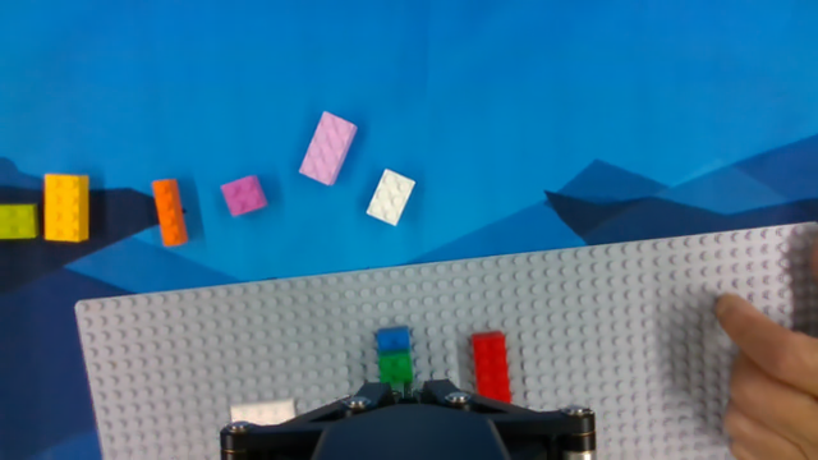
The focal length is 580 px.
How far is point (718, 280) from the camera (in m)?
0.302
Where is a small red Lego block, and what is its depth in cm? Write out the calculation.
Position in the image: (487, 340)
Edges: (476, 369), (506, 366)
Size in the image = sqrt((506 - 476)**2 + (369 - 366)**2) = 30 px
Real size ~ 1.6 cm
Depth = focal length * real size / size in the image = 580 * 1.6 / 30 = 30.9 cm
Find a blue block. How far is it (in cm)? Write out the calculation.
Position in the image: (393, 336)
Edges: (377, 341), (409, 338)
Size in the image = sqrt((409 - 377)**2 + (341 - 338)**2) = 32 px
Real size ~ 1.6 cm
Depth = focal length * real size / size in the image = 580 * 1.6 / 32 = 29.0 cm
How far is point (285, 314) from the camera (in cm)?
29.9
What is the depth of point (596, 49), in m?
0.286
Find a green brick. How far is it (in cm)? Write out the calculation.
Position in the image: (18, 215)
Edges: (19, 205), (19, 238)
Size in the image = 238 - 205 = 33 px
Real size ~ 1.6 cm
Depth = focal length * real size / size in the image = 580 * 1.6 / 33 = 28.1 cm
